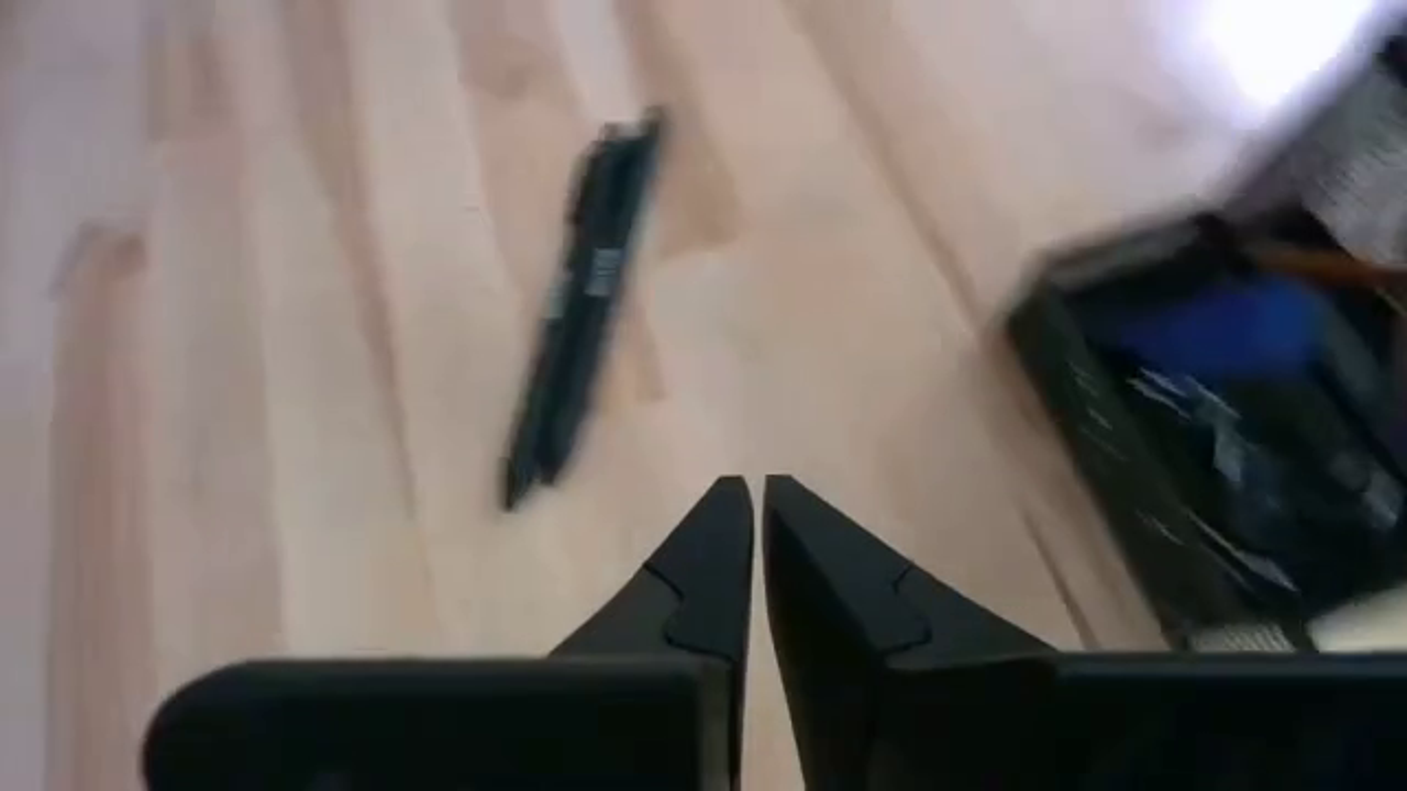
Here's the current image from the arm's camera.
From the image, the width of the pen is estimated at 0.023 m.
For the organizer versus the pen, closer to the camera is the organizer.
